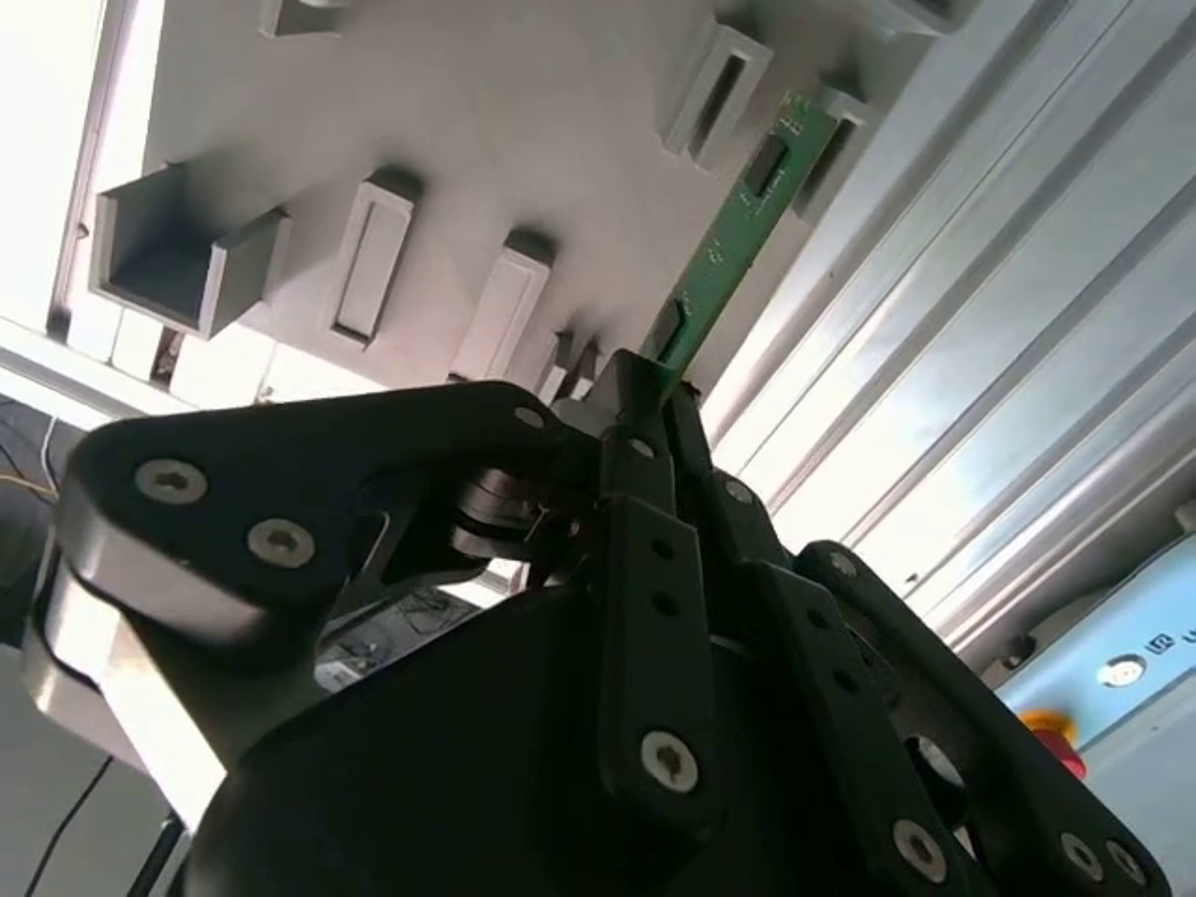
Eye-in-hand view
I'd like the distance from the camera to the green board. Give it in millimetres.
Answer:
approximately 150 mm
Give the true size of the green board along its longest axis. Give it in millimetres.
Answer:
approximately 60 mm
